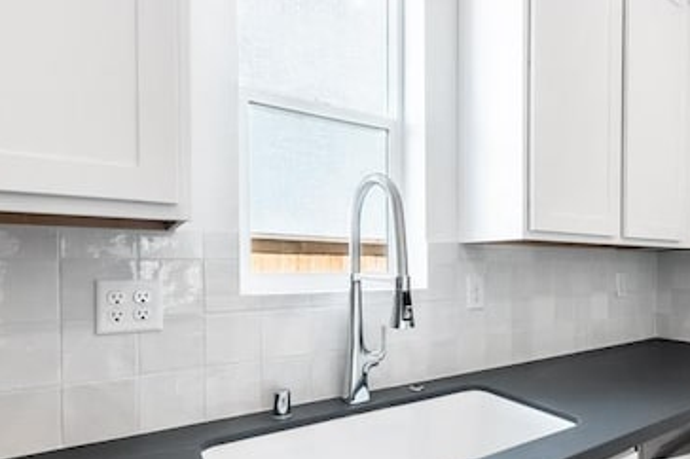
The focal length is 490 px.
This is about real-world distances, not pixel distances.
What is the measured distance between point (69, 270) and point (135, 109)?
0.40 metres

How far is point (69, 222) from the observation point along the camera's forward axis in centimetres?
94

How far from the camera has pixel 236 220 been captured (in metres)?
1.23

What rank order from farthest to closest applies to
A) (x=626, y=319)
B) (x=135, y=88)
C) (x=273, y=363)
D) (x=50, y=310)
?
(x=626, y=319) > (x=273, y=363) > (x=50, y=310) > (x=135, y=88)

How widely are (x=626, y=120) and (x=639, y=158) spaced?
142mm

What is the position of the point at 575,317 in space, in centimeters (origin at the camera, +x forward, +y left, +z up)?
(180, -92, -35)

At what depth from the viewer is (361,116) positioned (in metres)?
1.53

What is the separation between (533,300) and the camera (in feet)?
5.52

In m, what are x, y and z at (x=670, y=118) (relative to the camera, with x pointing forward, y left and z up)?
(1.65, -1.19, 0.41)

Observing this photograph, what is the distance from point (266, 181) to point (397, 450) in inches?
31.3

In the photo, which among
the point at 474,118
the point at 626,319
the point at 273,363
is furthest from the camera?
the point at 626,319

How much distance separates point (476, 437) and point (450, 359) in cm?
25

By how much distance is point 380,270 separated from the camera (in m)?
1.55

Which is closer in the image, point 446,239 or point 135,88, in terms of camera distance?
point 135,88

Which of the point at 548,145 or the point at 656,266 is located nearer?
the point at 548,145

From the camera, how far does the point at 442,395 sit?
1.32 metres

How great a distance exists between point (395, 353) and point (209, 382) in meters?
0.50

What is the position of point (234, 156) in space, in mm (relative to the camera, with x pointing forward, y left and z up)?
(1246, 244, 165)

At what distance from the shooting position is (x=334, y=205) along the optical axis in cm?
148

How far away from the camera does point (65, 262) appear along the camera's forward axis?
3.47 ft

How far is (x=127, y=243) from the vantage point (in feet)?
3.64

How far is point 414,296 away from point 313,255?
1.04 ft
